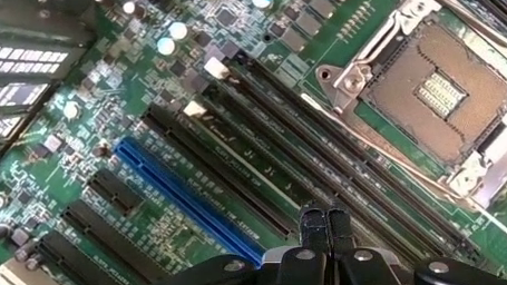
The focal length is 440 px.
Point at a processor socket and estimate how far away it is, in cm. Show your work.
Location: (442, 94)
Edge pixels: (392, 54), (487, 134)
Span in pixels = √((487 - 392)² + (134 - 54)²) = 124 px
Real span ≈ 5.8 cm
Depth = focal length · real span / span in pixels = 440 · 5.8 / 124 = 20.6 cm
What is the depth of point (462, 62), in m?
0.205
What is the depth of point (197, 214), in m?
0.203
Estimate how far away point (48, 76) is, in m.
0.199
